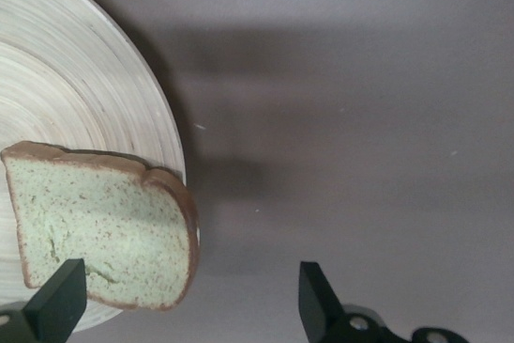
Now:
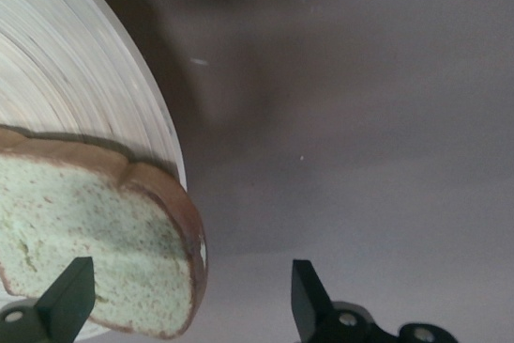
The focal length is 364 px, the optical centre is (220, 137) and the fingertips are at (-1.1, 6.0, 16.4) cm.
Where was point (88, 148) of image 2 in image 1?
[117, 158]
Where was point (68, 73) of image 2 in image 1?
[107, 106]
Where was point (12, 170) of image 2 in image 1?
[57, 174]
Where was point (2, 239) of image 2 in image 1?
[33, 234]
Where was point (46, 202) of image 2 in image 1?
[80, 199]
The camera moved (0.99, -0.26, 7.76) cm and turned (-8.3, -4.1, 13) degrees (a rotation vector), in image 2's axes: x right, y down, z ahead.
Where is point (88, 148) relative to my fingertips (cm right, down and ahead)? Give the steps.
In image 1: (117, 158)
Lens distortion: small
Corrected for the turn = (117, 158) rotated by (8.3, 4.1, -13) degrees = (146, 125)
Parallax in x = 146 - 88 = 58 px
Pixels from centre = 146 - 220 = -74 px
Depth = (focal length × move right - pixels from centre × move ahead) / parallax = (364 × 0.99 - (-74) × 7.76) / 58 = (360.36 - (-574.24)) / 58 = 934.6 / 58 = 16.1 cm
Right of the camera = (x - centre x) × depth / focal length = (88 - 220) × 16.1 / 364 = -5.8 cm
Down from the camera = (y - centre y) × depth / focal length = (148 - 137) × 16.1 / 364 = 0.5 cm
Offset = (right, down, depth) - fingertips = (-5.8, 0.5, 16.1) - (-1.1, 6.0, 16.4) = (-4.7, -5.5, -0.3) cm
Would the fingertips close on that exact spot? no
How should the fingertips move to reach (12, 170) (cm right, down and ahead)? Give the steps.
In image 1: (57, 174)
Lens distortion: small
Corrected for the turn = (57, 174) rotated by (8.3, 4.1, -13) degrees = (95, 153)
Parallax in x = 95 - 12 = 83 px
Pixels from centre = 95 - 220 = -125 px
Depth = (focal length × move right - pixels from centre × move ahead) / parallax = (364 × 0.99 - (-125) × 7.76) / 83 = (360.36 - (-970)) / 83 = 1330.36 / 83 = 16.0 cm
Right of the camera = (x - centre x) × depth / focal length = (12 - 220) × 16.0 / 364 = -9.1 cm
Down from the camera = (y - centre y) × depth / focal length = (170 - 137) × 16.0 / 364 = 1.5 cm
Offset = (right, down, depth) - fingertips = (-9.1, 1.5, 16.0) - (-1.1, 6.0, 16.4) = (-8.0, -4.5, -0.4) cm
Would the fingertips close on that exact spot? no
